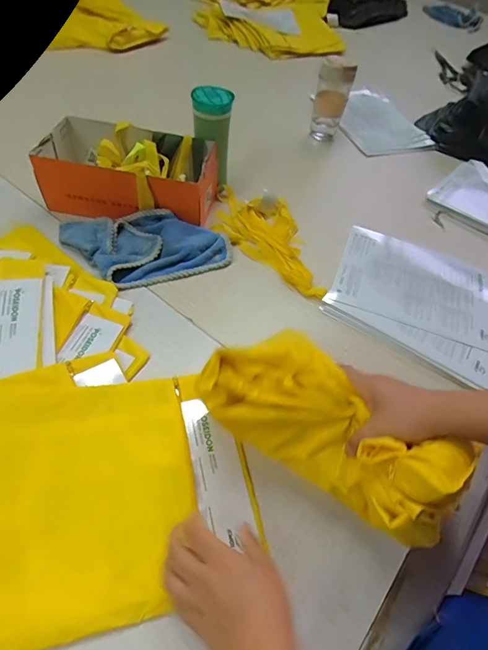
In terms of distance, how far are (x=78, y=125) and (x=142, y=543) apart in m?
0.758

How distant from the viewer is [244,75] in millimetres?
1439

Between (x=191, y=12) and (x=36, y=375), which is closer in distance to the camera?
(x=36, y=375)

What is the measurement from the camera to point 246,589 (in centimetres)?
33.5

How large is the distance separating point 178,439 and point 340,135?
2.914 feet

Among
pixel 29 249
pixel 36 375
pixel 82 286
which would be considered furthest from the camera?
pixel 29 249

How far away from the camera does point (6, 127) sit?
1.291 metres

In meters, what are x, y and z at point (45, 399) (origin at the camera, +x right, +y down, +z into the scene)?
(-0.249, 0.094, 0.498)

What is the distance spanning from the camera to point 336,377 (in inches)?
16.20

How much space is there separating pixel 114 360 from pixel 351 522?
369 millimetres

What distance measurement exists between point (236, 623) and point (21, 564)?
235 millimetres

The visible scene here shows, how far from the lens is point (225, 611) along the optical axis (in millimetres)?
325

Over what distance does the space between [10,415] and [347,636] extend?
450 mm

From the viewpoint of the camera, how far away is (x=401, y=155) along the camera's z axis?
118.6cm

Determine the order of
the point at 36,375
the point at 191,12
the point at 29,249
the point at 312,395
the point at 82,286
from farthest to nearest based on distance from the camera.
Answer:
the point at 191,12 → the point at 29,249 → the point at 82,286 → the point at 36,375 → the point at 312,395

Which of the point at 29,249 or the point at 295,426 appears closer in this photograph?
the point at 295,426

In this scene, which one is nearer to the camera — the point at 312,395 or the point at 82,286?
the point at 312,395

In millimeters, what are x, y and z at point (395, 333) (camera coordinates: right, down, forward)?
(246, 15, 645)

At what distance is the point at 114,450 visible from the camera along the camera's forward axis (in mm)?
478

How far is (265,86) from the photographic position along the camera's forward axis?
55.88 inches

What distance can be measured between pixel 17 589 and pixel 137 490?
0.458ft

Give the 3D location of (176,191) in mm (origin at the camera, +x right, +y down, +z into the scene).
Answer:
(-116, -231, 685)

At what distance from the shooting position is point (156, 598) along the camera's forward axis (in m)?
0.403
